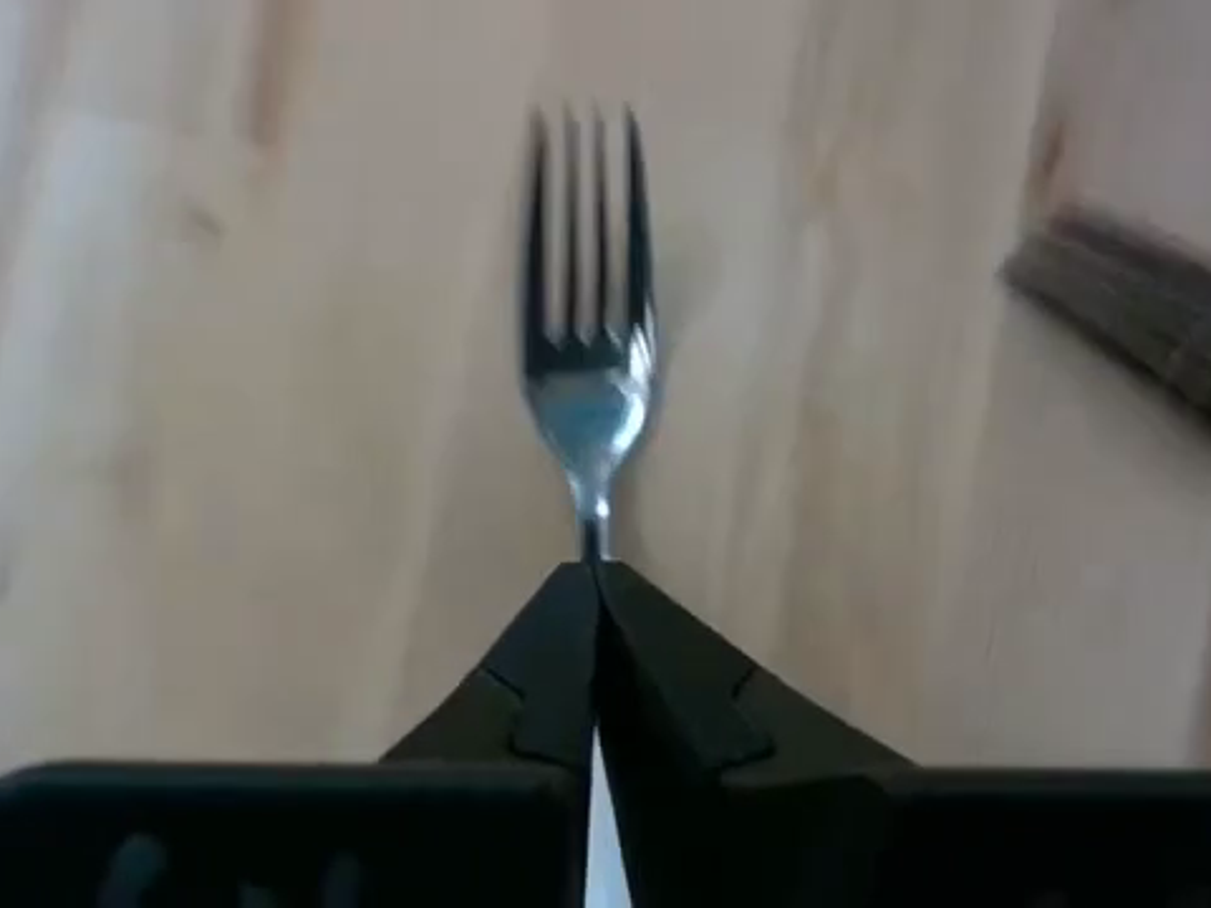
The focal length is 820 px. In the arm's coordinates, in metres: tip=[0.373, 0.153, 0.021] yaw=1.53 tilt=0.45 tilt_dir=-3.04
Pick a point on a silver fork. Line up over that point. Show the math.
Silver fork: pixel (589, 366)
Spot straight below the gripper: (597, 591)
Offset right in the image ≈ -0.001 m
Offset up in the image ≈ 0.038 m
Image right, in the arm's axes = (cos(yaw), sin(yaw)) = (cos(1.53), sin(1.53)) = (0.041, 0.999)
Image up, in the arm's axes = (-sin(yaw), cos(yaw)) = (-0.999, 0.041)
Move = offset right × image right + offset up × image up = -0.001 × (0.041, 0.999) + 0.038 × (-0.999, 0.041) = (-0.038, 0.001) m
Target = tip + move = (0.373, 0.153) + (-0.038, 0.001) = (0.335, 0.154) m
Distance to move = √((-0.038)² + 0.001²) = 0.038 m
Already lined up (within 0.02 m)? 0.038 ≥ 0.02, so no
